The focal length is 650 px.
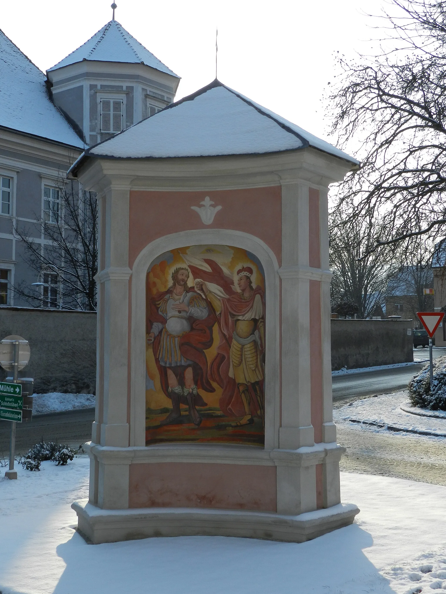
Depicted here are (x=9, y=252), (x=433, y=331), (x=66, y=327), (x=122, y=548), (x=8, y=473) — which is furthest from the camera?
(x=9, y=252)

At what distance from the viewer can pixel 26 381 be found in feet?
33.7

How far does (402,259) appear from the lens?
17.0 metres

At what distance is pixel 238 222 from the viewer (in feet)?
22.2

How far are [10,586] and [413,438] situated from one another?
1009 cm

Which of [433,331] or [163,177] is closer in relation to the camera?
[163,177]

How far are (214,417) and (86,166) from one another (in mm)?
3001

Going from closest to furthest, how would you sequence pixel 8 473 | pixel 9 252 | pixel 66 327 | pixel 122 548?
pixel 122 548, pixel 8 473, pixel 66 327, pixel 9 252

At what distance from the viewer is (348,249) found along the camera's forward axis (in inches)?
669

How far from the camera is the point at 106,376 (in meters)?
6.77

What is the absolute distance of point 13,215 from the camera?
24.9 metres

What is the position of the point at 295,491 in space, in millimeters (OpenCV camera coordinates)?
(714, 1909, 6426)

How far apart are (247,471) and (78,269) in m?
19.9

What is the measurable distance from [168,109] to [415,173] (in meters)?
10.6

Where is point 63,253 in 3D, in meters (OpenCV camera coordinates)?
(-6.30, -1.73, 25.84)

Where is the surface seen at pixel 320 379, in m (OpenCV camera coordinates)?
(1.02, 0.87, 6.86)

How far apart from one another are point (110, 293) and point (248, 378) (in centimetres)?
170

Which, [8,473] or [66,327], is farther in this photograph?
[66,327]

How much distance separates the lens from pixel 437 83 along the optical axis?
603 inches

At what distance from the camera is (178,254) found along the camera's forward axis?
22.9ft

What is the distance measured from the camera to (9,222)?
980 inches

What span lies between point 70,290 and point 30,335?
228 inches

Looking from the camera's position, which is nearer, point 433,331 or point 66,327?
point 433,331
